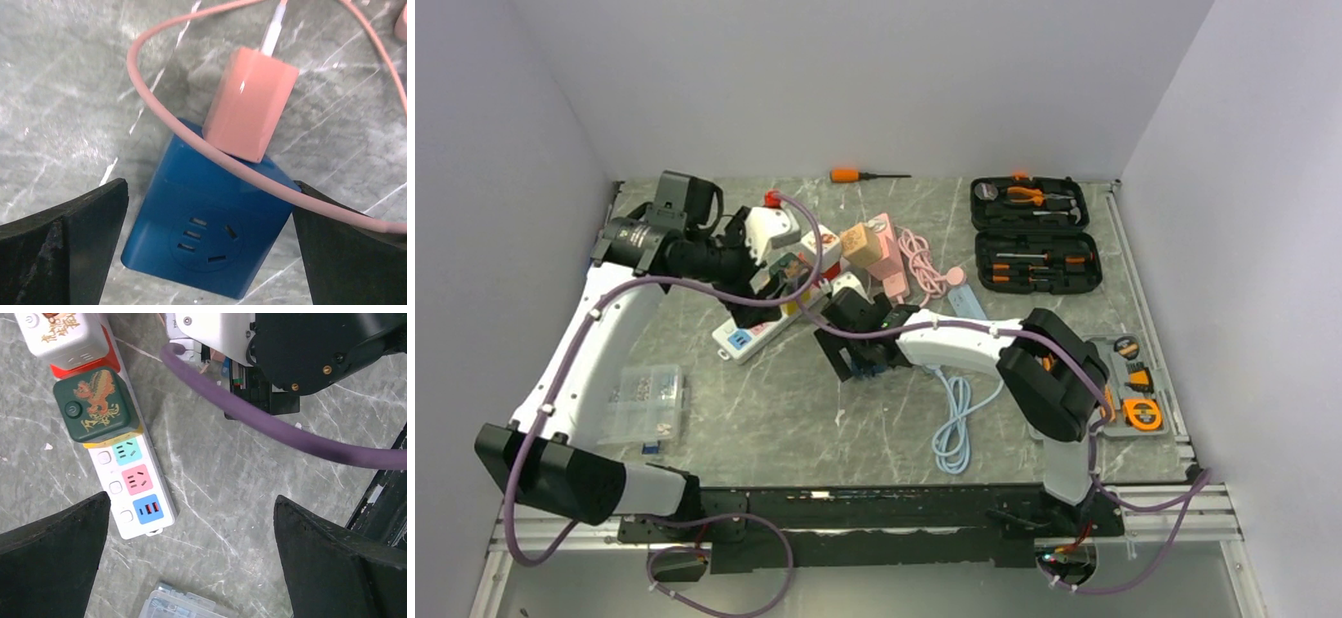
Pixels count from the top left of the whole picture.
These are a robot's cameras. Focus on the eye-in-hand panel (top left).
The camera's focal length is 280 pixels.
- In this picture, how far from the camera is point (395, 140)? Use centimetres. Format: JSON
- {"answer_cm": 17.2}
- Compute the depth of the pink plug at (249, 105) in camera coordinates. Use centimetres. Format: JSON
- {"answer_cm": 11.1}
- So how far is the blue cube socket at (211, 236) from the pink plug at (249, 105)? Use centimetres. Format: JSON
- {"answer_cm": 5.6}
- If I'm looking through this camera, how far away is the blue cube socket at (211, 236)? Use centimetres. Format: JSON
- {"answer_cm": 11.4}
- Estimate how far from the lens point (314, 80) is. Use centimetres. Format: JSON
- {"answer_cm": 15.8}
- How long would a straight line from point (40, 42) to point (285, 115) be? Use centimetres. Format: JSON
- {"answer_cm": 13.8}
